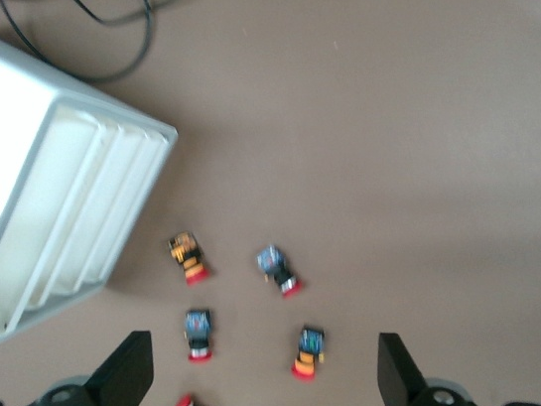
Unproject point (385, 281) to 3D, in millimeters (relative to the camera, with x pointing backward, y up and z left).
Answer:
(-585, -122, -179)

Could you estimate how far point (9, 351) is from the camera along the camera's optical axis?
0.66m

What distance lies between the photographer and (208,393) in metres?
0.63

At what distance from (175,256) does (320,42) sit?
0.39m

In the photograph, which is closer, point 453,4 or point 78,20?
point 453,4

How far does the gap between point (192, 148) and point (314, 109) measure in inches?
7.77

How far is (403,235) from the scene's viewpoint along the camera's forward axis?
1.898ft

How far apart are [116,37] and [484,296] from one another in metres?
0.70

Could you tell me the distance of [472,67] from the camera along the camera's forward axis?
0.55 meters

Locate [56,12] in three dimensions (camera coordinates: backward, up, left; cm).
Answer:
(-61.6, 29.7, 33.3)

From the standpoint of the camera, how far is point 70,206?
0.43 m

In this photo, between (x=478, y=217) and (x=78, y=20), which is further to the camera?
(x=78, y=20)

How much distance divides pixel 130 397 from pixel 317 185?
480mm

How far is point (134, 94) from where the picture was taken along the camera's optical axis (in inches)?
24.05

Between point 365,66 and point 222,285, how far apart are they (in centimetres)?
40.2

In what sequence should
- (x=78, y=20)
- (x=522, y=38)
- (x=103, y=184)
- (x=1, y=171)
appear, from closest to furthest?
(x=1, y=171) < (x=103, y=184) < (x=522, y=38) < (x=78, y=20)

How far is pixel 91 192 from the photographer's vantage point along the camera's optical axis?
1.536 ft

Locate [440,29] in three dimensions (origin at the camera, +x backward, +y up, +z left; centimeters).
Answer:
(-55.5, 25.5, -25.0)

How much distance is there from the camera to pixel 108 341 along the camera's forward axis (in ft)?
2.11

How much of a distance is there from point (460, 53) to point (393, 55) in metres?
0.10

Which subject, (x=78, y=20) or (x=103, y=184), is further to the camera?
(x=78, y=20)

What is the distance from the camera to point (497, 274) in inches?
22.31

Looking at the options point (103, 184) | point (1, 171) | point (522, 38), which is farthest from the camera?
point (522, 38)
